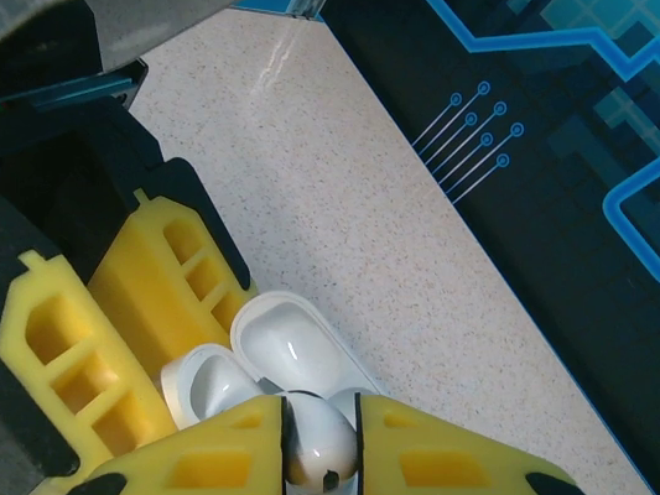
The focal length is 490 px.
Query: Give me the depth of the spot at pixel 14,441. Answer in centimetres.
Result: approx. 7.7 cm
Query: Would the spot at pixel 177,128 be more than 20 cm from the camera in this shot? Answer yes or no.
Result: yes
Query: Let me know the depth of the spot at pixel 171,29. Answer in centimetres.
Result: approx. 7.6 cm
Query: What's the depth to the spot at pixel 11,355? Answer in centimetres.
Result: approx. 7.8 cm
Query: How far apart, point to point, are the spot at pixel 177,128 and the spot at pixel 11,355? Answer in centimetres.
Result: approx. 45.6 cm
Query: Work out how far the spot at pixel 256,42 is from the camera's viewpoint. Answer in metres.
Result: approx. 0.659 m
